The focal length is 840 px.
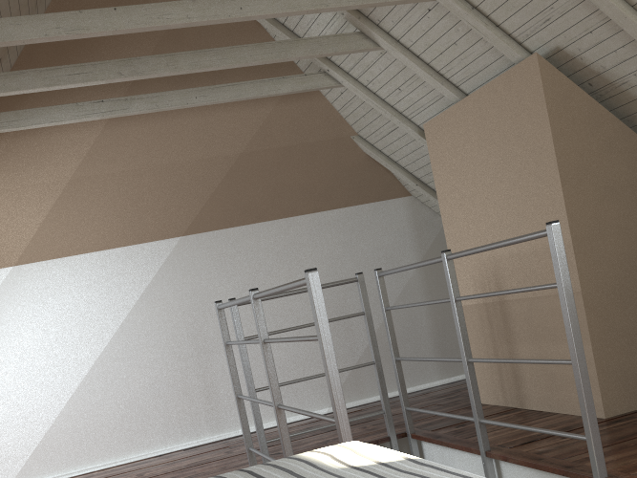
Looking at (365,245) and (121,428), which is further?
(365,245)

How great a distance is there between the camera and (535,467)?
9.68 ft

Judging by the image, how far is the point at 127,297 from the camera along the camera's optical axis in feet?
16.9

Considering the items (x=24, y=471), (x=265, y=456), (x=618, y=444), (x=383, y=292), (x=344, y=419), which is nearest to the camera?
(x=344, y=419)

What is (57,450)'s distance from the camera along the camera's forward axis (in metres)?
4.90

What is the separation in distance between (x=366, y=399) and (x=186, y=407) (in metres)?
1.18

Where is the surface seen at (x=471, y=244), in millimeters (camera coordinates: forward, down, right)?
(4340, 30, 783)

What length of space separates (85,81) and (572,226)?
86.4 inches

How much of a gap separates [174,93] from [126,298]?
1.33 metres

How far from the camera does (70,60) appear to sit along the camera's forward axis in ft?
14.9

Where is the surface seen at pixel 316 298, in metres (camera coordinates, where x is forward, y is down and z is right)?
(2.38, 0.17, -0.01)

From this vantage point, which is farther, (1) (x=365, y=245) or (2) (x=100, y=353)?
(1) (x=365, y=245)

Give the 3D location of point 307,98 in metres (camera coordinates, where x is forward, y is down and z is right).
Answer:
(5.15, -0.82, -0.07)

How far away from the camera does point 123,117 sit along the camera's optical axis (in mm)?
4796

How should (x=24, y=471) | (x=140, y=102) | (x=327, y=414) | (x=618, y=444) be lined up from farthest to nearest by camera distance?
(x=327, y=414), (x=24, y=471), (x=140, y=102), (x=618, y=444)

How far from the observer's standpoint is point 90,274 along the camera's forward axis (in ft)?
16.7

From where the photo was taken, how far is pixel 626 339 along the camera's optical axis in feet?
11.6

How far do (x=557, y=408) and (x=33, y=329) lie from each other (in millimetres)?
3031

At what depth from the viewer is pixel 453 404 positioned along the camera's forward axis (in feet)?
15.3

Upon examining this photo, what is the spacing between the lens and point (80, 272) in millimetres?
5079

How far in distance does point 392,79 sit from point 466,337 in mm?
1730

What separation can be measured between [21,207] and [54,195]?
20cm

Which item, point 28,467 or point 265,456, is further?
point 28,467
